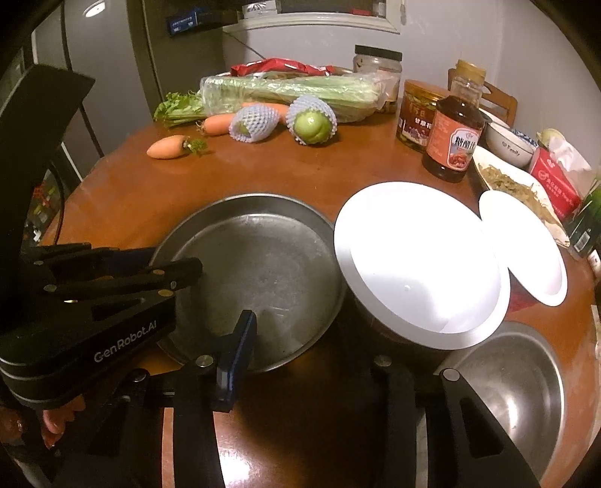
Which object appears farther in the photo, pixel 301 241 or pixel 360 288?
pixel 301 241

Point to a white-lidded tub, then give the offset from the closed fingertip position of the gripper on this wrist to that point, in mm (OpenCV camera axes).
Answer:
(417, 259), offset (61, -35, -21)

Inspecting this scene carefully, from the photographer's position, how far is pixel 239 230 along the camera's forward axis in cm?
18.3

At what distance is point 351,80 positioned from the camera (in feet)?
0.848

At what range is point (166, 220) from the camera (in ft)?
0.661

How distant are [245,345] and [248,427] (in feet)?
0.196

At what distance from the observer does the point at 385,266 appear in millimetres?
105

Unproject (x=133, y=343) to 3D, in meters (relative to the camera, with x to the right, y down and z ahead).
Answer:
(-0.056, 0.030, 0.061)

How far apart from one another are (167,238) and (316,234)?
11.5cm

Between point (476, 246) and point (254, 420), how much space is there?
167mm

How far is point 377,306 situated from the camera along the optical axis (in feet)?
0.296

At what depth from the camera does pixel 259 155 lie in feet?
0.859

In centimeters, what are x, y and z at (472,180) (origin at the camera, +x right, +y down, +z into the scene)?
(24.1, -10.5, 23.7)

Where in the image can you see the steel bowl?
(515,383)

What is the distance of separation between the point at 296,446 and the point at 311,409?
2.5 cm

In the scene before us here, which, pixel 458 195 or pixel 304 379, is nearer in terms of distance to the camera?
pixel 304 379

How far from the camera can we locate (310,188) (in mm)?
219

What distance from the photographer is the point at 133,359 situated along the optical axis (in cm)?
12.3

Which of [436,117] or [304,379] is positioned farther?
[436,117]
